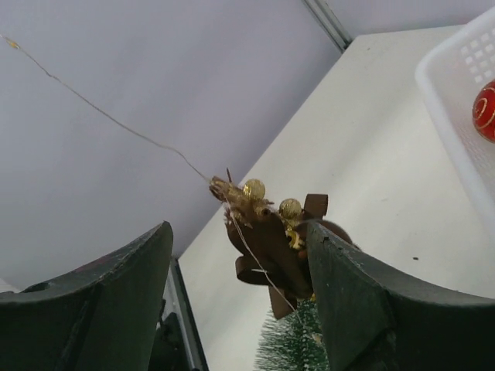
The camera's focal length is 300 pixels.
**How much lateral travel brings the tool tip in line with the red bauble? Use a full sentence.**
With respect to the gripper tips, the lateral displacement of the red bauble is 24.9 cm to the right.

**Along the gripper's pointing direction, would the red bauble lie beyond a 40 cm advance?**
No.

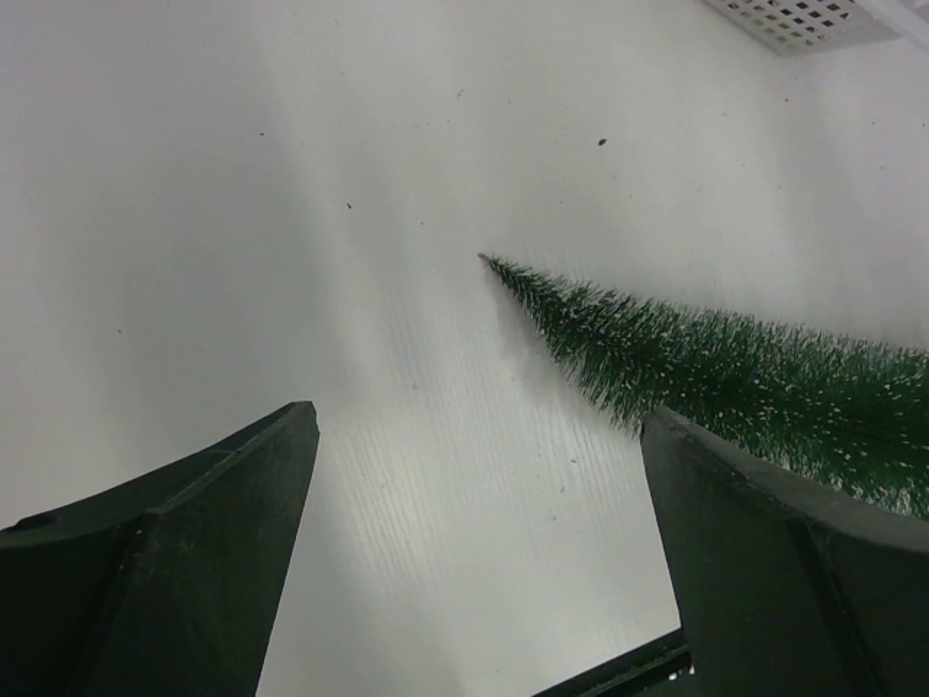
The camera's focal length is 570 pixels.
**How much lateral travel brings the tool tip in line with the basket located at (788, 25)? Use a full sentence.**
With respect to the gripper tips, the lateral displacement of the basket is 20.0 cm to the right.

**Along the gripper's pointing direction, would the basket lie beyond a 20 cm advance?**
Yes.

